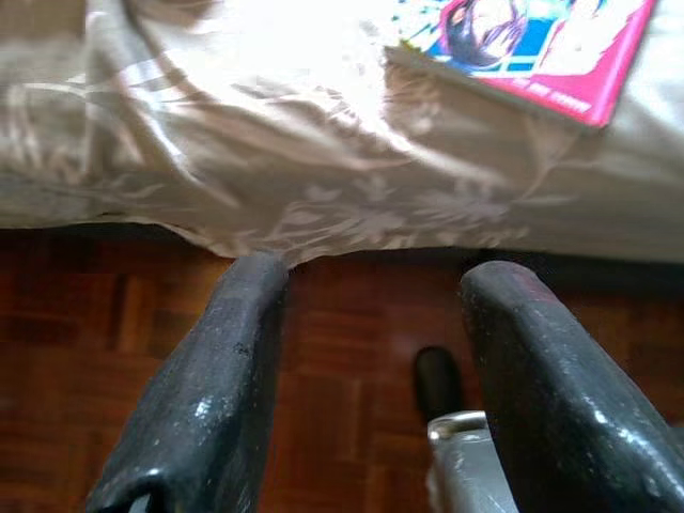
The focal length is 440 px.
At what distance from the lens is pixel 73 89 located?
1.000 feet

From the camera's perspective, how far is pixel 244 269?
0.091 m

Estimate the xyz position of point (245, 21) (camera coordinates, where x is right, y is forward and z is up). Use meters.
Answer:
(-0.067, 0.304, 0.162)

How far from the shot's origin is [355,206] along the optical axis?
37.9 cm

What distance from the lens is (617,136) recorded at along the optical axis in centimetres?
30.3

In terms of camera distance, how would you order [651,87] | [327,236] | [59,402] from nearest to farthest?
[651,87] < [327,236] < [59,402]

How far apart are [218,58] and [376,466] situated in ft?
2.087

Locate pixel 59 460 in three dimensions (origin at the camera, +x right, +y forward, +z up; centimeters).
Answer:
(-55.1, 84.7, -40.5)

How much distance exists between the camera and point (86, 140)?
0.320 metres

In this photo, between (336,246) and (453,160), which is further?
(336,246)

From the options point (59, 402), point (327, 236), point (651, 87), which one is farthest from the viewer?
point (59, 402)

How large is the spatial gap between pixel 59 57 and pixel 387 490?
70.0 centimetres

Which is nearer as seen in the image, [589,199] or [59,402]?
[589,199]

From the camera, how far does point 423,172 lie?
12.64 inches

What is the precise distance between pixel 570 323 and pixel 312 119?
26.5 centimetres

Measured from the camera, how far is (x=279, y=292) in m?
0.089

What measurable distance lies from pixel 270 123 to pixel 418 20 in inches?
4.96

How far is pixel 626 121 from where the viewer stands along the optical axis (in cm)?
30.0

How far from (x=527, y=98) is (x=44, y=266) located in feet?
3.056

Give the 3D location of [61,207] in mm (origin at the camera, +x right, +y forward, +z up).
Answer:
(-271, 420, 44)

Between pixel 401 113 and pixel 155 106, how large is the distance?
17.3cm

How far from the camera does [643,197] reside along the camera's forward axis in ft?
1.069

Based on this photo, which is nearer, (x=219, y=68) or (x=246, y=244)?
(x=219, y=68)
